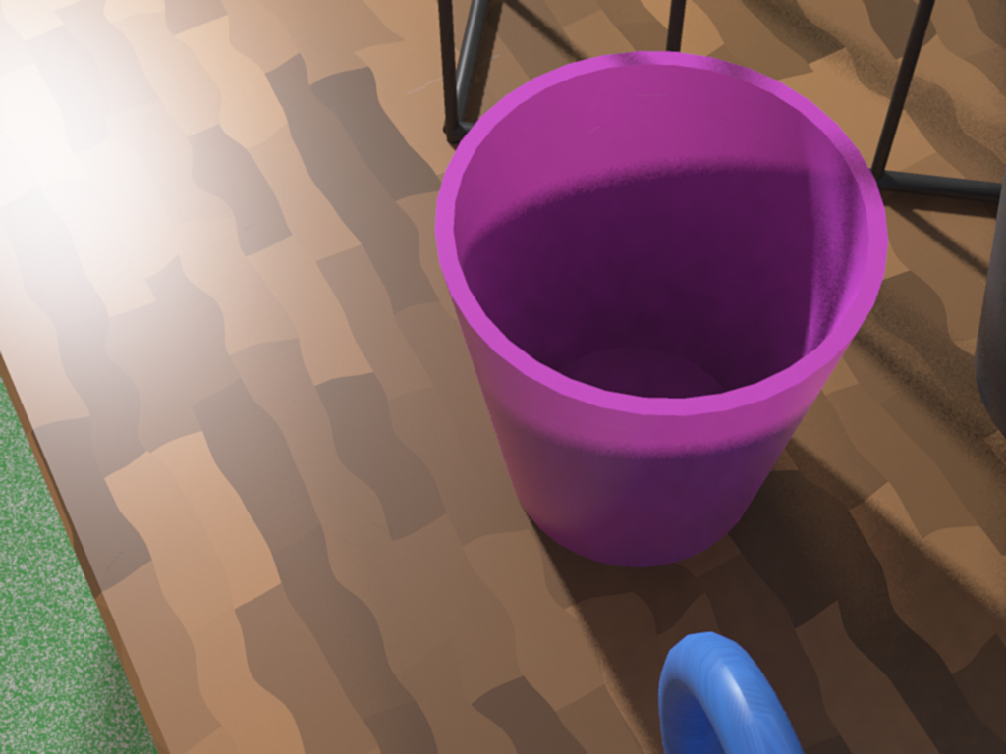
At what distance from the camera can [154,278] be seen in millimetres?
360

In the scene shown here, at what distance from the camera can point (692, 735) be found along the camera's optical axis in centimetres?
26.2

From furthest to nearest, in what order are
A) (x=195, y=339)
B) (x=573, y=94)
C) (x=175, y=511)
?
(x=195, y=339) → (x=175, y=511) → (x=573, y=94)

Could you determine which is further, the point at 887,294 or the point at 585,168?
the point at 887,294

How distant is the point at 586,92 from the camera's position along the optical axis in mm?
289

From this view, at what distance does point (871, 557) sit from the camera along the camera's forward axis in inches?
12.72

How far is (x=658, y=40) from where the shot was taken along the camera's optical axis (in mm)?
394

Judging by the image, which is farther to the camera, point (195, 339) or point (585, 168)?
point (195, 339)

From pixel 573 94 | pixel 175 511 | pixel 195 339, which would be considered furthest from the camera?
pixel 195 339

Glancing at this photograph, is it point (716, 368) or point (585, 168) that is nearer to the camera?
point (585, 168)

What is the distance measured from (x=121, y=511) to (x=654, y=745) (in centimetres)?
11.5

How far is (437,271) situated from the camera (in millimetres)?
360

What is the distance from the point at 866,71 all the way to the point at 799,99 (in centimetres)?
11.5

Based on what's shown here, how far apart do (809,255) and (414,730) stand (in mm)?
113

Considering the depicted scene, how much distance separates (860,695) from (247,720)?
115mm

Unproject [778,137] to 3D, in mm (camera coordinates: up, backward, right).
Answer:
(42, -287, 48)

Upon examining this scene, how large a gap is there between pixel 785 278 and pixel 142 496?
0.441ft

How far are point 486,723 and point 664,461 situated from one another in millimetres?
70

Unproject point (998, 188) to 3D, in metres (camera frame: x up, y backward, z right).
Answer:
(0.041, -0.363, 0.109)

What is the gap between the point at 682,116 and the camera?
0.294 m

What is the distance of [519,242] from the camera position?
0.304 metres

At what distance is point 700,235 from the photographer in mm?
315

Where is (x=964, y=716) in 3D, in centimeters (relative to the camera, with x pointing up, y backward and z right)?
(-6.3, -30.6, 8.6)
